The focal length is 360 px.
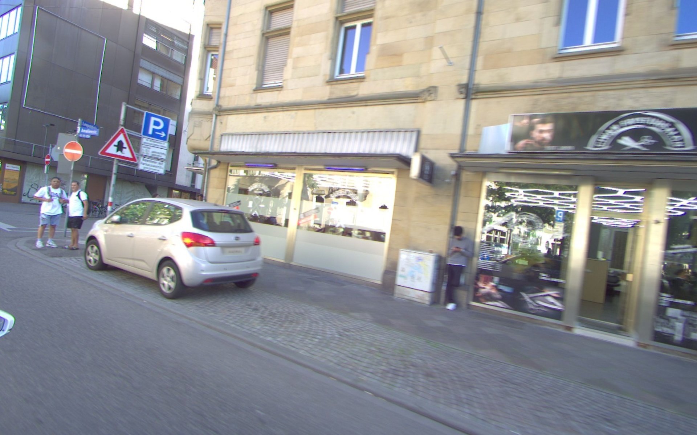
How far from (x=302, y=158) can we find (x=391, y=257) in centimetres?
318

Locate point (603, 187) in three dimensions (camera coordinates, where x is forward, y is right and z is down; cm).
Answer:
(691, 490, -75)

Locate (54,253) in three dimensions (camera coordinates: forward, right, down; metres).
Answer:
(8.42, -6.95, 0.60)

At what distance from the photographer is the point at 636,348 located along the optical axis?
19.9ft

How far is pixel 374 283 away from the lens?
8.68 meters

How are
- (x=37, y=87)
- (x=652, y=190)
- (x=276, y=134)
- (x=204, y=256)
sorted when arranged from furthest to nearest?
(x=37, y=87) → (x=276, y=134) → (x=652, y=190) → (x=204, y=256)

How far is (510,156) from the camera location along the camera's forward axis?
6307mm

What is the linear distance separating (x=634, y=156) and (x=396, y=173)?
4.47m

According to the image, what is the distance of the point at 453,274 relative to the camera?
24.4ft

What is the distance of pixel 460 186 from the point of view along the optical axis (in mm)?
7775

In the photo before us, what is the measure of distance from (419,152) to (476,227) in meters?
2.13

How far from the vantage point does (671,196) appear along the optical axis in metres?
6.04

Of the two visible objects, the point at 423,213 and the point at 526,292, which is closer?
the point at 526,292

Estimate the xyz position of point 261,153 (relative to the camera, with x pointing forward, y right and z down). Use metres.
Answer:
(9.46, -2.33, -1.88)

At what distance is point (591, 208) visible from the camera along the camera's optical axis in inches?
270

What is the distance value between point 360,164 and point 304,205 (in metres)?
2.29

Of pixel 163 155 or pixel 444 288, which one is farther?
pixel 163 155

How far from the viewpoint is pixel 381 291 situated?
835 cm

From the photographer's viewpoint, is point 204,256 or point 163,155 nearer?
point 204,256

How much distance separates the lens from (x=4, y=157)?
72.7 feet

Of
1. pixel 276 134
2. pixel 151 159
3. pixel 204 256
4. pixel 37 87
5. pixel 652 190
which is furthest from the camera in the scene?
pixel 37 87

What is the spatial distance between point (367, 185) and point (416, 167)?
4.88 meters

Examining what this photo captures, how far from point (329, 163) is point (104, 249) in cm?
519
